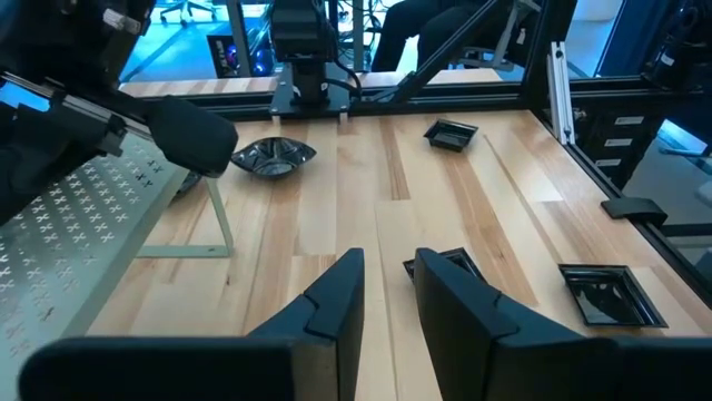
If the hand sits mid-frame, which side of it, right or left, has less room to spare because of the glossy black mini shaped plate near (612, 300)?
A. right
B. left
A. right
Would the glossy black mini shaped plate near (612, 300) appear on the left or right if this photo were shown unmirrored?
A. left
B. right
B. right
